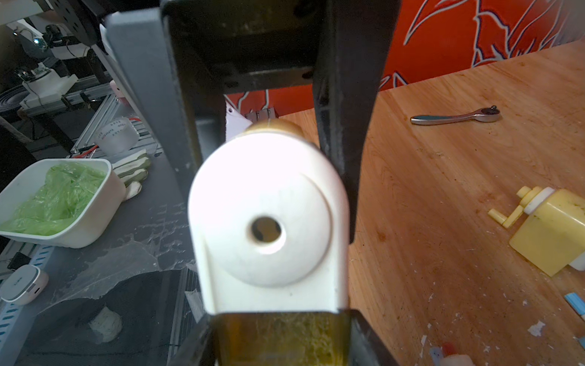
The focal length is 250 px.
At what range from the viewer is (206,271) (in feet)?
0.22

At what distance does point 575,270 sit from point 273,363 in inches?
16.42

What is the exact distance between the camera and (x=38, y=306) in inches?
15.14

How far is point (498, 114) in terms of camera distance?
1.580 feet

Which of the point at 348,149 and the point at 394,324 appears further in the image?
the point at 394,324

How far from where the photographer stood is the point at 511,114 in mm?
494

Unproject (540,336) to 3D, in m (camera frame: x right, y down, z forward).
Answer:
(0.261, 0.151, 0.277)

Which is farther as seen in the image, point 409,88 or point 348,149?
point 409,88

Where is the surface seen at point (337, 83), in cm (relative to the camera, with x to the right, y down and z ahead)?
(1.3, -2.7, 7.4)

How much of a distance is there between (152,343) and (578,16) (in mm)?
1054

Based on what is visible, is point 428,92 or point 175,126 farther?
point 428,92

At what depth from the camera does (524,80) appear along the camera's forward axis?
552mm

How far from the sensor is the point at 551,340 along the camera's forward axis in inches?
10.79

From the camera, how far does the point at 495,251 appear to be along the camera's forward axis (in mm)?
339

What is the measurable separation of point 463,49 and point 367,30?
733 millimetres

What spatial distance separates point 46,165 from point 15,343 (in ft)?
1.02

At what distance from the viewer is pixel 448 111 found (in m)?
0.53

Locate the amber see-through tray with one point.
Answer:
(282, 345)
